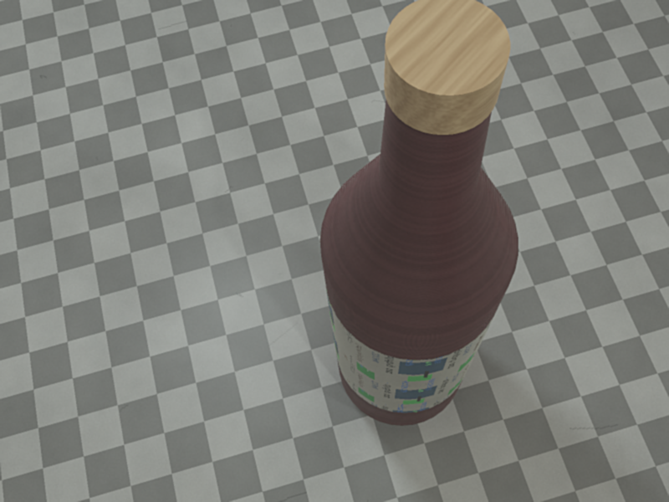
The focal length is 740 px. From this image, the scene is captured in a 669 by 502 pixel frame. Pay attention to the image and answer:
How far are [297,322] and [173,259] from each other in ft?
0.31

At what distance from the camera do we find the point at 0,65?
55.8cm

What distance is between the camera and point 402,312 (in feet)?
0.86

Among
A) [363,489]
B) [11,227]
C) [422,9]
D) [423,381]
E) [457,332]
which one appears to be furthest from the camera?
[11,227]

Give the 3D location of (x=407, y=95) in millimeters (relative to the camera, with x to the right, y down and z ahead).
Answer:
(18, -37, 178)

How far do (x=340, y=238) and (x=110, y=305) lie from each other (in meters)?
0.26

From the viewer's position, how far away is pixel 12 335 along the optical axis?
1.550 feet

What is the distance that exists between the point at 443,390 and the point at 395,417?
0.06m

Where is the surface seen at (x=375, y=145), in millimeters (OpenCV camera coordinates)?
(28, -73, 516)

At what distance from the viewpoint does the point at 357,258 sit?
0.846 ft

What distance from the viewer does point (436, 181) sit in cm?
21.0

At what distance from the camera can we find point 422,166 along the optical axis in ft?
0.67

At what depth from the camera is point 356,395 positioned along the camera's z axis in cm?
41.3

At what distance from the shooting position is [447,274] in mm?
248

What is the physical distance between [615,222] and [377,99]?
184mm

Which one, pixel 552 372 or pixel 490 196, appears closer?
pixel 490 196

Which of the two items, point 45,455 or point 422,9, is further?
point 45,455
